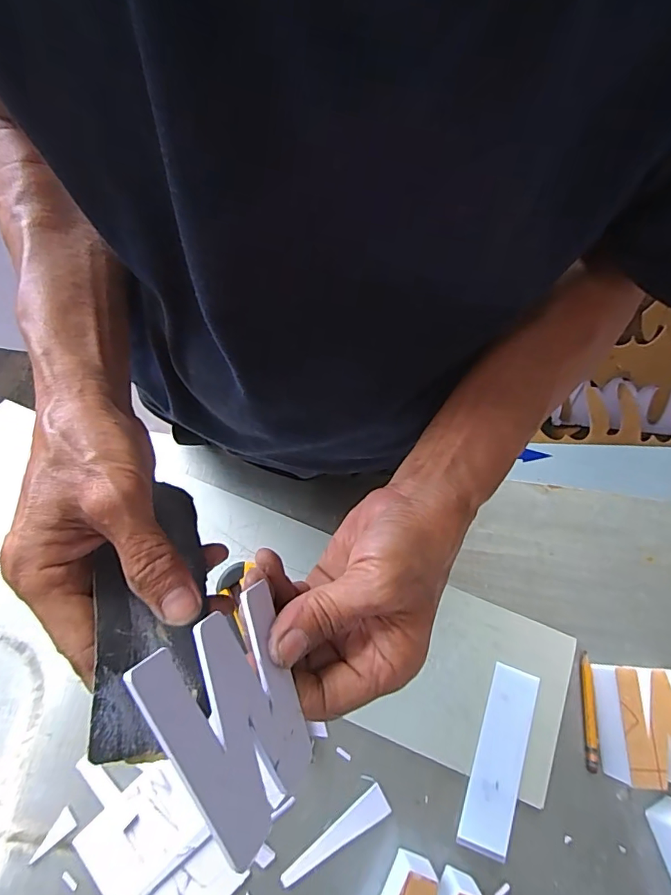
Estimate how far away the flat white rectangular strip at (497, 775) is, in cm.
39.6
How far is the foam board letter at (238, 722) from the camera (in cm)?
18.7
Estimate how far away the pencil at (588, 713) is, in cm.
41.1
